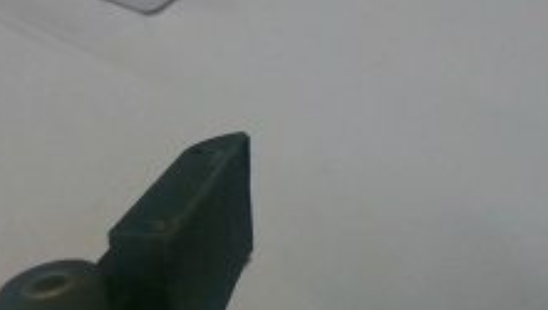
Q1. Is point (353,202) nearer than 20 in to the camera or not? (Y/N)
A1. Y

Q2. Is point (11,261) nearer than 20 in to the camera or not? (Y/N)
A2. Y

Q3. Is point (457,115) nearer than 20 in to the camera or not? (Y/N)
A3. Y

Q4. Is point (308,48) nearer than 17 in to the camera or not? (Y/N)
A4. Y

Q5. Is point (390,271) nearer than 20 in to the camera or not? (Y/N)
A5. Y

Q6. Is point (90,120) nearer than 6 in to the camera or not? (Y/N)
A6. N

